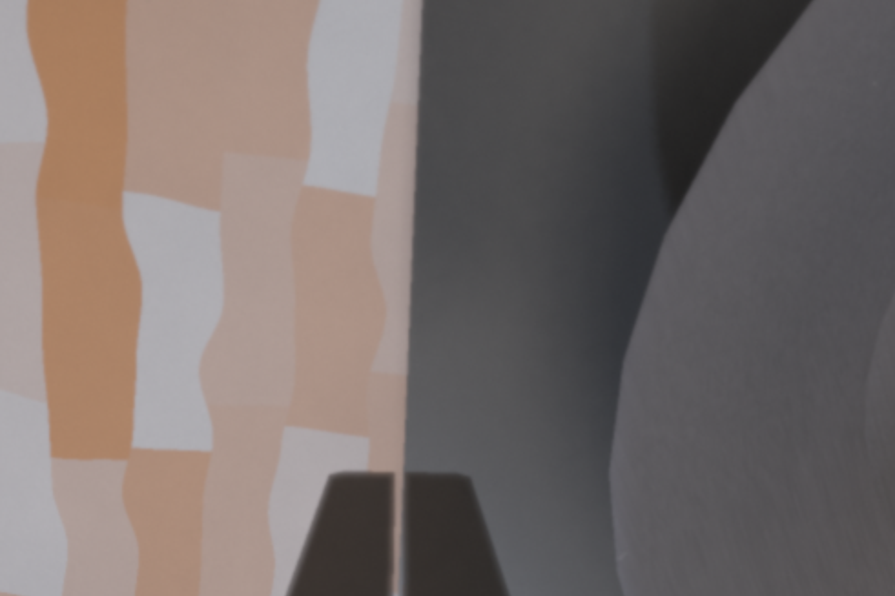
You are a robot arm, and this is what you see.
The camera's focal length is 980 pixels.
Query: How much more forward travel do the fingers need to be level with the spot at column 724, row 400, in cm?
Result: Approx. 1.8cm.
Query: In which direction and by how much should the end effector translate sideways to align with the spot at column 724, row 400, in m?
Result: It's 0.039m right.
